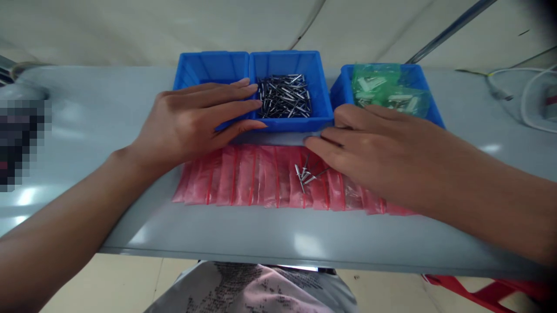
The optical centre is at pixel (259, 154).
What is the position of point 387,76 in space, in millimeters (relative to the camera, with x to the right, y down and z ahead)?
(162, -132, 174)

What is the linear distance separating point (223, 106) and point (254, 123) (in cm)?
4.3

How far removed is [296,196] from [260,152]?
85 mm

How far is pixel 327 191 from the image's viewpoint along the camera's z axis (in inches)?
6.45

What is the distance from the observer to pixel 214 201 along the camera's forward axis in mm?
164

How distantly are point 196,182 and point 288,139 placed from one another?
0.474 feet

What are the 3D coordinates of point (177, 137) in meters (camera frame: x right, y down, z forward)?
(-0.068, -0.020, 0.113)

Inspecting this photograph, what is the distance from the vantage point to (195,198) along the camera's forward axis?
0.163 m

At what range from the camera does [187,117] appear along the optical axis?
102 mm

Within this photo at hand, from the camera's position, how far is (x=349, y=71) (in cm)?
17.8

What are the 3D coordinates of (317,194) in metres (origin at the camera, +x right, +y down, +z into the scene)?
(0.069, 0.062, 0.164)

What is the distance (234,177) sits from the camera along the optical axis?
172 mm

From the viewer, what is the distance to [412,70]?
18.2 cm

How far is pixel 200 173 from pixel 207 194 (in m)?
0.034

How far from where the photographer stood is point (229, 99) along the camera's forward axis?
13.7 cm

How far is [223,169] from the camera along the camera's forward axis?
0.174 meters
